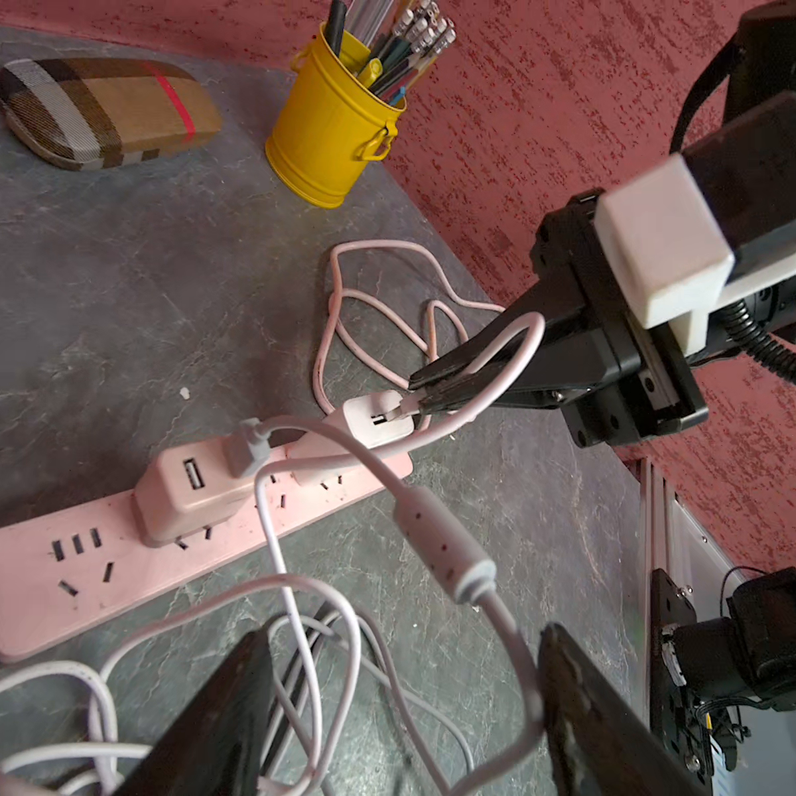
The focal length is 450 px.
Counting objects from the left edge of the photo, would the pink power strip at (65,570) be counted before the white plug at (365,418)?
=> Yes.
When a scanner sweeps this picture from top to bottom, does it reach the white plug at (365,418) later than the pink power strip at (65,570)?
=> No.
